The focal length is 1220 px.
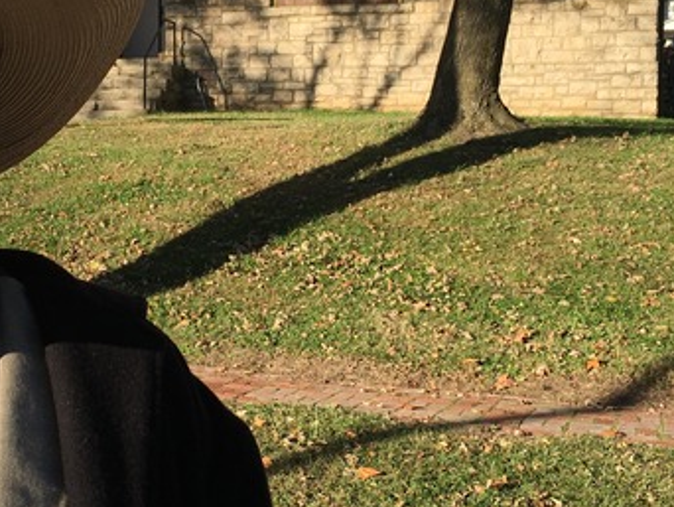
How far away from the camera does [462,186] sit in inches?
445

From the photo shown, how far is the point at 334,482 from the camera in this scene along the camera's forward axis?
19.1 ft

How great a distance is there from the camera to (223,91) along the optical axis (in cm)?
2133

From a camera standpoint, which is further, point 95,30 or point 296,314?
point 296,314

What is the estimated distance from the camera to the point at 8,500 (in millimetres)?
1519

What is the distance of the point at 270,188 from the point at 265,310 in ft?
9.80

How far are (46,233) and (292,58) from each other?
11153mm

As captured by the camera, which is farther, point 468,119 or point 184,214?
point 468,119

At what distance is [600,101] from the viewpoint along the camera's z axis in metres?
19.8

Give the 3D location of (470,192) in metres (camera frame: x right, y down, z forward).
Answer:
(1.18, -0.55, 11.14)

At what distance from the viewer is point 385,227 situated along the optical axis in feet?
33.8

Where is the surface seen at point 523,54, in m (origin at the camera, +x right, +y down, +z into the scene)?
(2.95, -3.19, 19.97)

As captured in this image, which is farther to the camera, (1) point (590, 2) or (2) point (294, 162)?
(1) point (590, 2)

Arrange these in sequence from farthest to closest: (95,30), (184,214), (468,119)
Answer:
(468,119)
(184,214)
(95,30)

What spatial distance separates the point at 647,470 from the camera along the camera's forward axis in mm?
6016

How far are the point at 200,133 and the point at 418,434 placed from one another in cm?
915

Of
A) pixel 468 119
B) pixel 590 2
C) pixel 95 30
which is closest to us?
pixel 95 30

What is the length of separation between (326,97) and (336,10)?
1.47 meters

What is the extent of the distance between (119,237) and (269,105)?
437 inches

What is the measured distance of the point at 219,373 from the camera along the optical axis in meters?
7.91

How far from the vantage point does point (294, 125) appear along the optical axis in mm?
15732

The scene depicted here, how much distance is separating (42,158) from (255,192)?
2.86m

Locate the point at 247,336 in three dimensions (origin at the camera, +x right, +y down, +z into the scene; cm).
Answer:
(-62, 57, 844)
